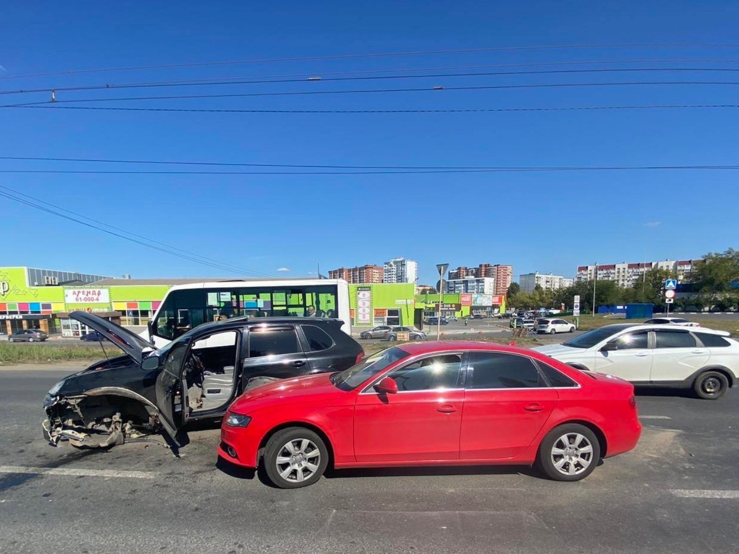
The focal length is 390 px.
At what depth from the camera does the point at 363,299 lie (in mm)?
38443

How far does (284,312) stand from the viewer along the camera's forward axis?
40.1 feet

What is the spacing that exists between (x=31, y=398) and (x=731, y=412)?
42.8 ft

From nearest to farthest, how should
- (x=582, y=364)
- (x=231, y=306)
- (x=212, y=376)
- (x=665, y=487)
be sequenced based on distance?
1. (x=665, y=487)
2. (x=212, y=376)
3. (x=582, y=364)
4. (x=231, y=306)

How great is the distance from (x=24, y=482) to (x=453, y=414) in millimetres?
4481

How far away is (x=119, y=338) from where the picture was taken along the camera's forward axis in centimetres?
534

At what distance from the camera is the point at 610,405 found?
3.96 meters

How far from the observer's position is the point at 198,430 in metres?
5.78

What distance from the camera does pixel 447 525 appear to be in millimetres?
3155

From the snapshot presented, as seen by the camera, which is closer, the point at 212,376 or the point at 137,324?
the point at 212,376

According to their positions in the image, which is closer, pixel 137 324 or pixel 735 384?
pixel 735 384

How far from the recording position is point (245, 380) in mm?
5384

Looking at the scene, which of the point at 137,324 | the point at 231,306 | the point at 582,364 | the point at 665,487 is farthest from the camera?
the point at 137,324

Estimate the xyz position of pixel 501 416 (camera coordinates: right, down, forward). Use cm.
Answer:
(130, 138, 383)

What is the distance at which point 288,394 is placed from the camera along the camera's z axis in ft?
13.2

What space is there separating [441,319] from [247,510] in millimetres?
63996

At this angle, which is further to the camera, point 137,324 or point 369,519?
point 137,324

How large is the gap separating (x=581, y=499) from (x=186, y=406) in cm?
452

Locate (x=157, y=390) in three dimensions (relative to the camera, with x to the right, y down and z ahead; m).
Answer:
(-2.53, 1.37, 4.71)

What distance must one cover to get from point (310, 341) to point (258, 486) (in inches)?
88.9

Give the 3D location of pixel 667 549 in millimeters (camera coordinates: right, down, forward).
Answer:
(2173, 1992, 2807)

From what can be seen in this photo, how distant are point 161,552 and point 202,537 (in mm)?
291

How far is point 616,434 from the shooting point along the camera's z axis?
3.98 m
